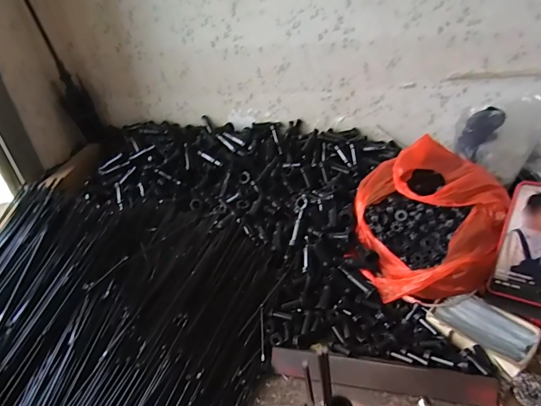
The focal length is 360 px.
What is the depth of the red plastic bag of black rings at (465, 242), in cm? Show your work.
Endpoints: (427, 135), (427, 301)
Physical size ≈ 26.5 cm
Size in pixels = 301 - 135 = 166 px
Distance = focal length × physical size / size in pixels = 360 × 26.5 / 166 = 57.5 cm
